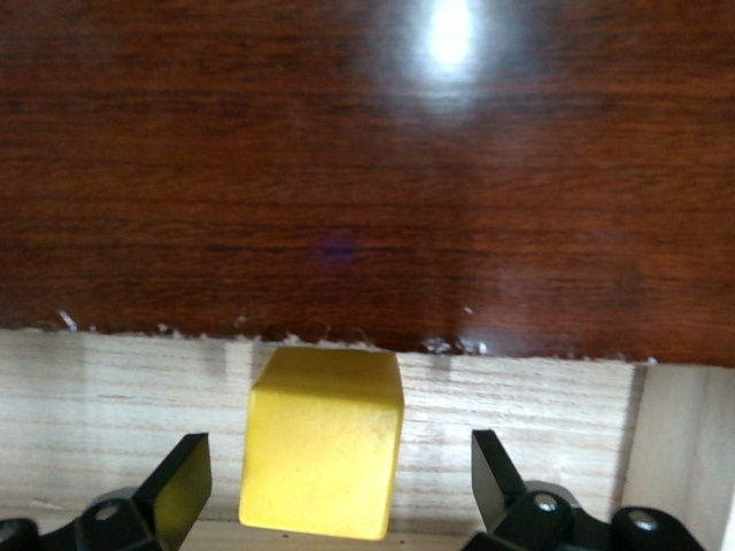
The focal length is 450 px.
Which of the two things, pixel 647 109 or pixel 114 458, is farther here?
pixel 114 458

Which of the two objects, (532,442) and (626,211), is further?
(532,442)

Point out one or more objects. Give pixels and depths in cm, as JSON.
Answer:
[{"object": "pale drawer floor", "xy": [114, 401], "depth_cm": 19.1}, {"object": "yellow block", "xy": [323, 443], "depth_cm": 13.9}]

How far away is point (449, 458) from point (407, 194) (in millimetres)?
144

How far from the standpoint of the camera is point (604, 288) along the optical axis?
0.094 meters

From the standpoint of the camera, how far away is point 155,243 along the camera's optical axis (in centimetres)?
9.3

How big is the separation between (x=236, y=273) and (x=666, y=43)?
0.100 metres

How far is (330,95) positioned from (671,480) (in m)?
0.185

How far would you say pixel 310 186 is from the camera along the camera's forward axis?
0.303 ft

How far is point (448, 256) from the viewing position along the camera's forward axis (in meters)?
0.094

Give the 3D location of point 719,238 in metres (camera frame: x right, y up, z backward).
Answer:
(0.074, 0.008, -0.093)

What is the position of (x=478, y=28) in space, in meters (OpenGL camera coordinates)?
(0.022, 0.050, -0.089)

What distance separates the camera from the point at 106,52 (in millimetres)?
89

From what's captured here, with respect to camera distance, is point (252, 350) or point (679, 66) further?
point (252, 350)

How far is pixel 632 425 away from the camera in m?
0.191

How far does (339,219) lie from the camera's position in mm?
93

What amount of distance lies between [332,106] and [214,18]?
2.9cm

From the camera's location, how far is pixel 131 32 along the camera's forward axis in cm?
8.9
